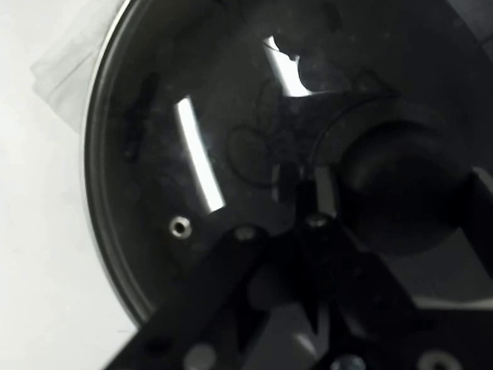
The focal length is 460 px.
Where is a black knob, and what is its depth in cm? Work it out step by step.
Position in the image: (403, 159)
Edge pixels: (399, 128), (413, 253)
Span in the image = √((413 − 399)² + (253 − 128)²) = 126 px
True span ≈ 4.4 cm
Distance = focal length × true span ÷ span in the image = 460 × 4.4 ÷ 126 = 16.1 cm
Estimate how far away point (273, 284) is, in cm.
11.5
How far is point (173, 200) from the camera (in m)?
0.214
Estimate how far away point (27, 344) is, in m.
0.328
